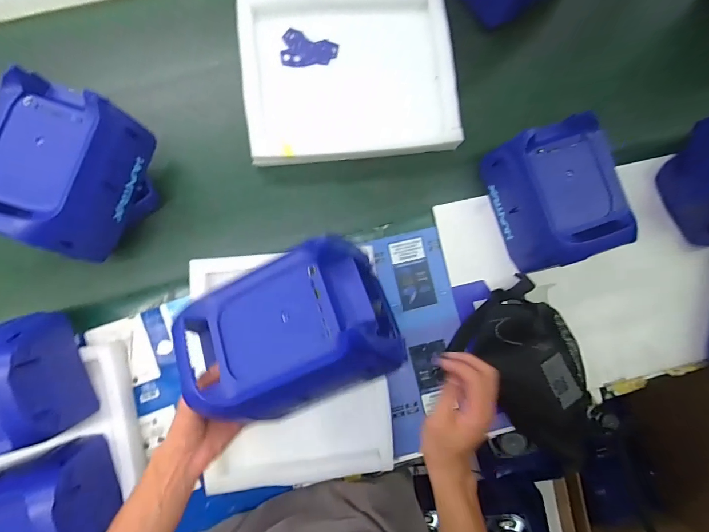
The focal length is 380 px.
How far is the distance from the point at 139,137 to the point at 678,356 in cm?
96.6

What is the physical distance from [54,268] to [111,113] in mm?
325

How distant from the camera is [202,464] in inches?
17.65

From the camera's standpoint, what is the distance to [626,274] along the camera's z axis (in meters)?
0.757

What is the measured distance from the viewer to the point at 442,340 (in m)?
0.654

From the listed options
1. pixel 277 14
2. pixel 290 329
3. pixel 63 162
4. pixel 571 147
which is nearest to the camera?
pixel 290 329

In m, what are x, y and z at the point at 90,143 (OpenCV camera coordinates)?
(-0.345, -0.160, 0.500)

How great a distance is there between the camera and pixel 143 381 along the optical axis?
619 millimetres

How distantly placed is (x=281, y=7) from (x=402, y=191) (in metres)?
0.377

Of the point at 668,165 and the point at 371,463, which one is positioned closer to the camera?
the point at 371,463

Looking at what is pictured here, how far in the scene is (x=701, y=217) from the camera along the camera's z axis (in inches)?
26.59

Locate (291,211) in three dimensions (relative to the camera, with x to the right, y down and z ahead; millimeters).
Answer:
(-108, -94, 658)

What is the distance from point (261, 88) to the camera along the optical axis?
642mm

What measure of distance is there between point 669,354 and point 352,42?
78.8cm

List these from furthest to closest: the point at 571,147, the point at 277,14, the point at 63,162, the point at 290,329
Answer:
the point at 277,14, the point at 571,147, the point at 63,162, the point at 290,329

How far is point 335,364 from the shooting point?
0.381 meters

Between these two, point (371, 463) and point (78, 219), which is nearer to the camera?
point (78, 219)

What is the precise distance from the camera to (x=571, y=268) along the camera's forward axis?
893mm

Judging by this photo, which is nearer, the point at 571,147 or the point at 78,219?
the point at 78,219

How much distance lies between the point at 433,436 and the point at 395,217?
0.375 m

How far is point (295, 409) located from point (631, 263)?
70.7 cm

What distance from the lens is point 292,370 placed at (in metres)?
0.395

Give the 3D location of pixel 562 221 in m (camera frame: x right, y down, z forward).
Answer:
(0.322, -0.069, 0.594)
